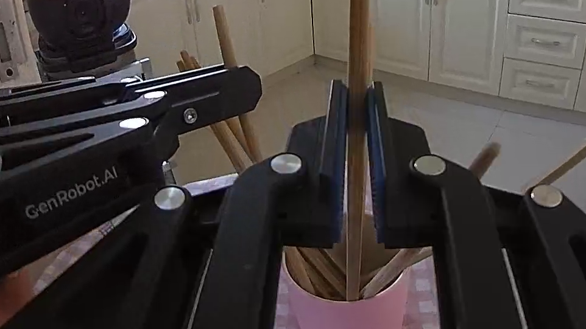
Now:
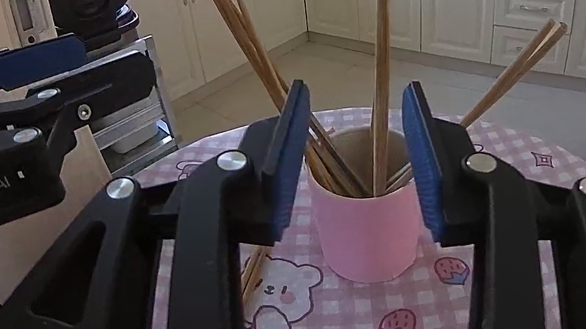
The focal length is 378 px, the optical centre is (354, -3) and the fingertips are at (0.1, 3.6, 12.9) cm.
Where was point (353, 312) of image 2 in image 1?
out of view
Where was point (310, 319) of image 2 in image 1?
out of view
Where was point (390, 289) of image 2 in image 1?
out of view
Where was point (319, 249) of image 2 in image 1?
[296, 323]
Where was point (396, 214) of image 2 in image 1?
[374, 311]
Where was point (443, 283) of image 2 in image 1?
out of view
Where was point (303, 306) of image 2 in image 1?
out of view
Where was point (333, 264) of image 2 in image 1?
out of view
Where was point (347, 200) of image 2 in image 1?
[319, 299]
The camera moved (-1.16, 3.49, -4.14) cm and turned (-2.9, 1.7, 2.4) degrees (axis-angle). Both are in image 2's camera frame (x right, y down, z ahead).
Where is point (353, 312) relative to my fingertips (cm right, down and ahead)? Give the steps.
In image 1: out of view, so can't triangulate
Estimated depth ~ 20.4 cm
Right of the camera ~ -0.1 cm
Down from the camera ~ 23.1 cm
Offset = (right, down, depth) - fingertips = (-0.1, 23.1, 20.4) - (0.1, 3.6, 12.9) = (-0.2, 19.5, 7.5) cm
Would the fingertips close on that exact spot? no
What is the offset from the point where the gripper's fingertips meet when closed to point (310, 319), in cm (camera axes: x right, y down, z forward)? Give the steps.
In image 1: out of view, so can't triangulate
Estimated depth ~ 19.8 cm
Right of the camera ~ -3.2 cm
Down from the camera ~ 23.5 cm
Offset = (right, down, depth) - fingertips = (-3.2, 23.5, 19.8) - (0.1, 3.6, 12.9) = (-3.3, 19.9, 6.9) cm
Would the fingertips close on that exact spot? no
